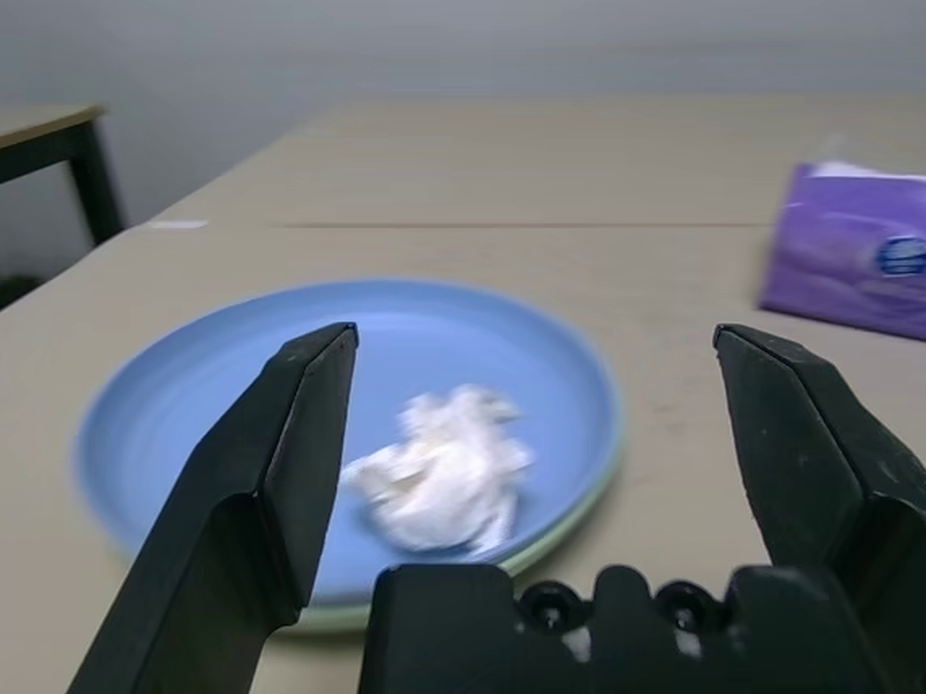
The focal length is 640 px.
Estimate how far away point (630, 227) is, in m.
0.476
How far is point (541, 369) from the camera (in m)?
0.270
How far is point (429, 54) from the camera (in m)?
1.378
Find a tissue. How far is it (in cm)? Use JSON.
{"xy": [439, 466], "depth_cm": 18.5}
